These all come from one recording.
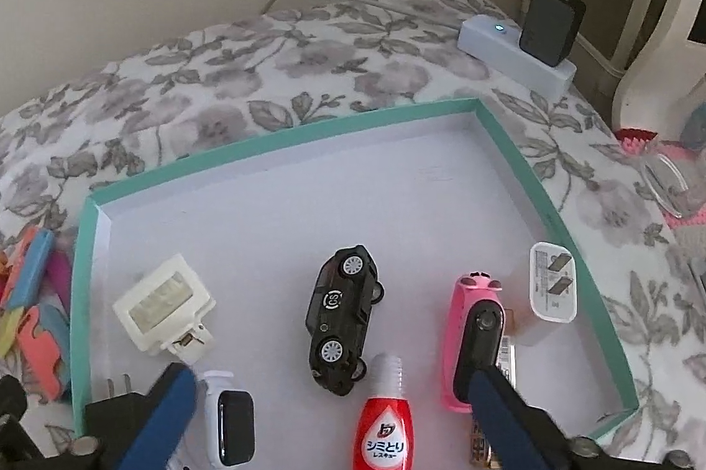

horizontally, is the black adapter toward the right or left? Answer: Left
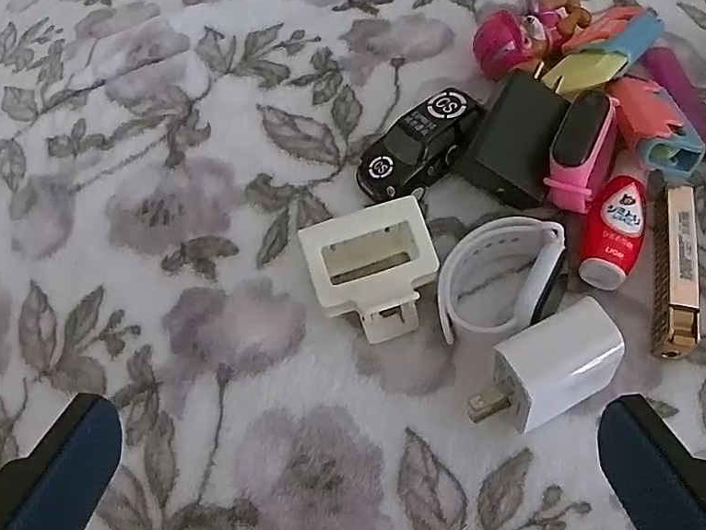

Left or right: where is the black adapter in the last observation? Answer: Right
